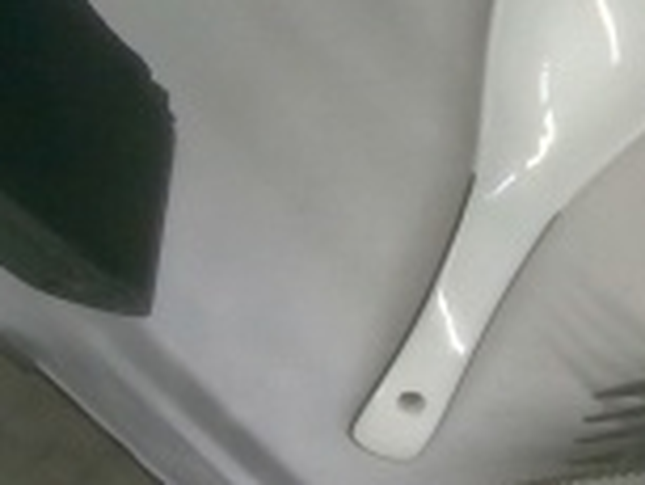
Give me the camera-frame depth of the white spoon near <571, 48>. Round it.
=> About 0.17 m.
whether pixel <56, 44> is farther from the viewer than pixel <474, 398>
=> no
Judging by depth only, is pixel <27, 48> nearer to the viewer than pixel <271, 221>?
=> yes
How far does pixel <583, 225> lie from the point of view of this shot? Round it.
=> About 0.19 m.
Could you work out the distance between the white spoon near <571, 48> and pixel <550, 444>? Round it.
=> Around 0.09 m, point to point.
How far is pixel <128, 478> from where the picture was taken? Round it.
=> I'd estimate 0.21 m.
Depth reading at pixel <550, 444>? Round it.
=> The depth is 0.20 m.
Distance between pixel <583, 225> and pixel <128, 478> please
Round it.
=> Best guess: 0.11 m.
